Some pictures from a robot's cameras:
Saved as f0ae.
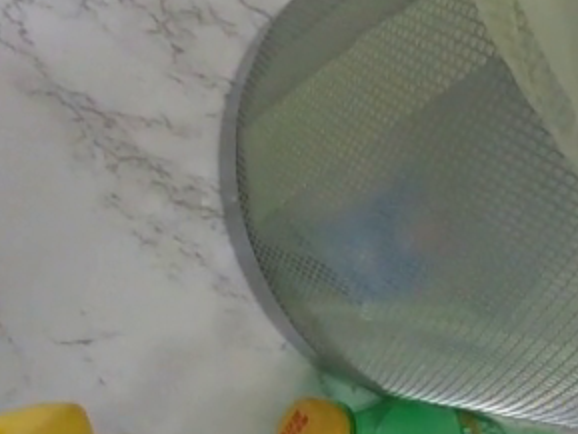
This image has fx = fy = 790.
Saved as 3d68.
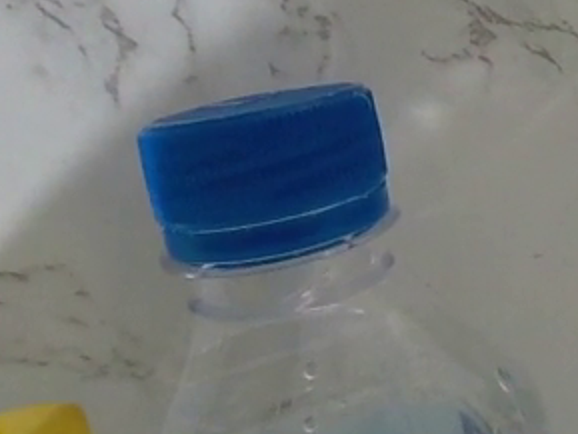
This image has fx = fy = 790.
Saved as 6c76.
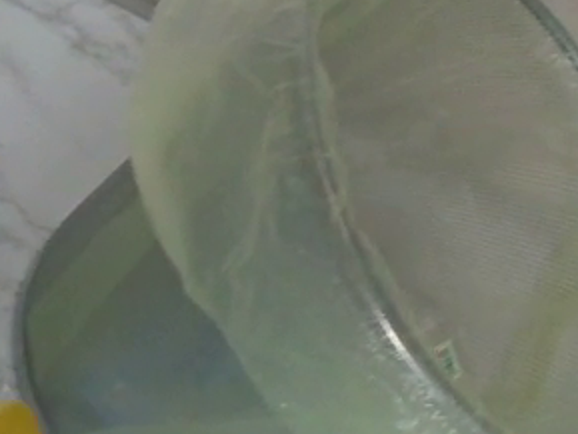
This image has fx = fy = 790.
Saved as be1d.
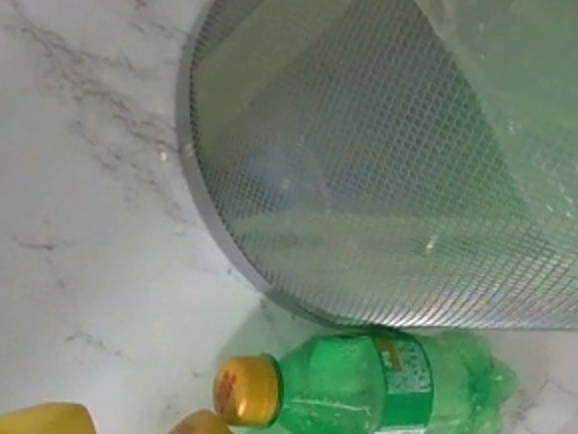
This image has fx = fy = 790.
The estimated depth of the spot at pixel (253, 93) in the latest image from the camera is 320 millimetres.
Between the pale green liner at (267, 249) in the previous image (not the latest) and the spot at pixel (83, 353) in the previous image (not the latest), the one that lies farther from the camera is the spot at pixel (83, 353) in the previous image (not the latest).
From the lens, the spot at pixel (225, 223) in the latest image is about 370 millimetres away.
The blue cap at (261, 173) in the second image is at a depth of 99 millimetres.
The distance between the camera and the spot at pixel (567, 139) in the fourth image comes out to 191 millimetres.
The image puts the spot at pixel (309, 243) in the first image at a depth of 291 millimetres.
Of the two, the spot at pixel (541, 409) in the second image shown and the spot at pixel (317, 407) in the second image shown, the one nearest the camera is the spot at pixel (317, 407) in the second image shown.
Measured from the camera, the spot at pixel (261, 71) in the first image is 325 millimetres away.
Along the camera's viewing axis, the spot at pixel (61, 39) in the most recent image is 360 millimetres out.
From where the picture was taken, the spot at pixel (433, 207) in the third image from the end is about 145 millimetres away.
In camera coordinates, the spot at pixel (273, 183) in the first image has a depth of 303 millimetres.
